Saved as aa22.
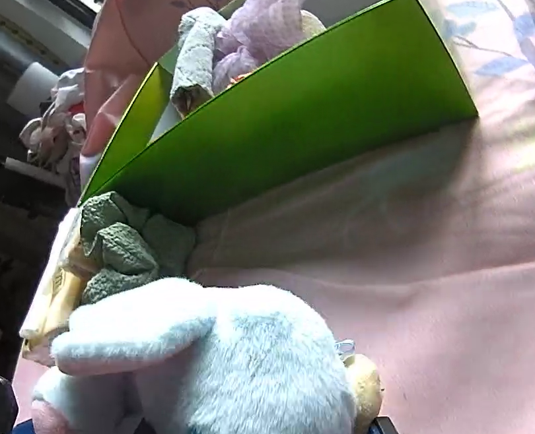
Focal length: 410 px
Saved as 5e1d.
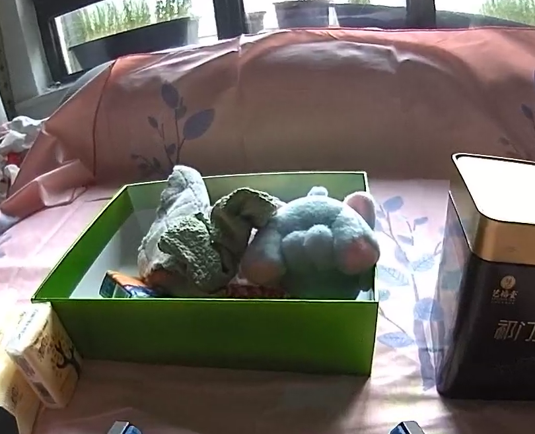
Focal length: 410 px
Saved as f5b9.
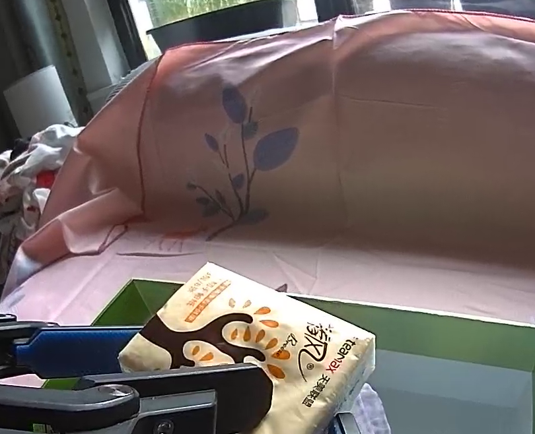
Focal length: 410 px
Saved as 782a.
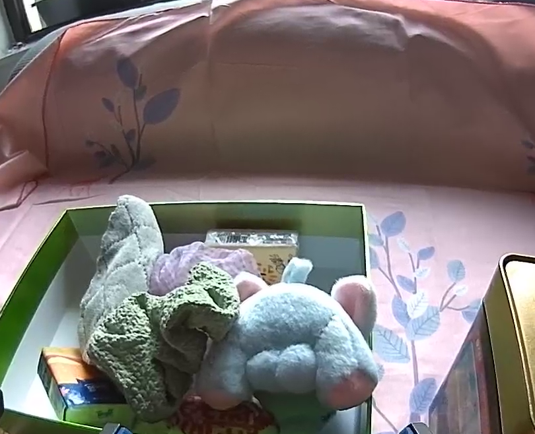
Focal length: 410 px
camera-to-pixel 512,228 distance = 40.0 cm.
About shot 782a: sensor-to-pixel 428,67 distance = 46.2 cm.
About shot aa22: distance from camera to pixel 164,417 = 9.6 cm.
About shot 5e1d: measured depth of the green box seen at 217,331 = 27.6 cm.
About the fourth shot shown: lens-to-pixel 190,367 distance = 20.3 cm.
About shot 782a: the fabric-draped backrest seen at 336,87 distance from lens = 48.9 cm.
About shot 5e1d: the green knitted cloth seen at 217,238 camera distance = 29.3 cm.
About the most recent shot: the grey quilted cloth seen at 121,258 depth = 27.9 cm.
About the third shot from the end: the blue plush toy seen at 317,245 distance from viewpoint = 27.4 cm.
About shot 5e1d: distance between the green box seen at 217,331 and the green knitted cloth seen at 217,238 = 6.6 cm.
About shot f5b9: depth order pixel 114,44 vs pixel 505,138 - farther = Pixel 114,44.
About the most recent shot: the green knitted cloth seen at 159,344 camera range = 20.6 cm.
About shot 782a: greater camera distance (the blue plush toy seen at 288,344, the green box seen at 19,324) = The green box.
